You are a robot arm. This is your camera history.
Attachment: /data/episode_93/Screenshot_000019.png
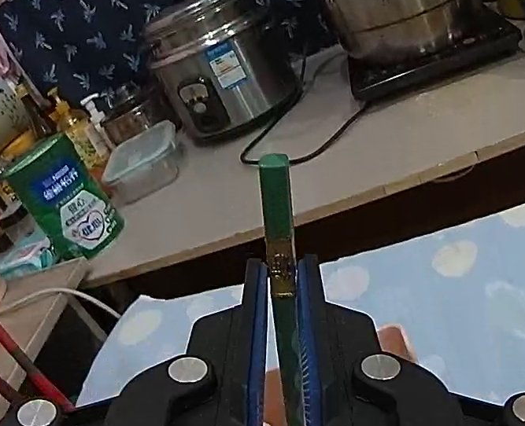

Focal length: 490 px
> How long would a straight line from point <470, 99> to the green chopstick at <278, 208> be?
598 mm
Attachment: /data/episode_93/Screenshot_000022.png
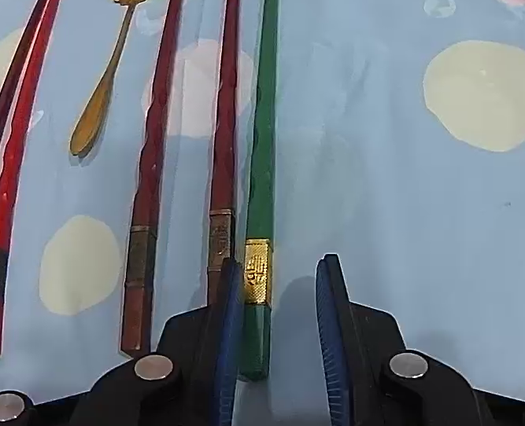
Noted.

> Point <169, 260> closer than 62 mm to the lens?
Nope
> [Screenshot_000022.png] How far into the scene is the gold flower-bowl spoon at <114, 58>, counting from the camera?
The gold flower-bowl spoon at <114, 58> sits about 201 mm away.
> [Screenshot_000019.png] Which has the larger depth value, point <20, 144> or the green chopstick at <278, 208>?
point <20, 144>
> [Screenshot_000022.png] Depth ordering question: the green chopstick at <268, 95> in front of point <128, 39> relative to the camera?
Yep
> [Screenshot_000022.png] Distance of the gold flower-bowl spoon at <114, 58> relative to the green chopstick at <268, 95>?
I'd say 79 mm.
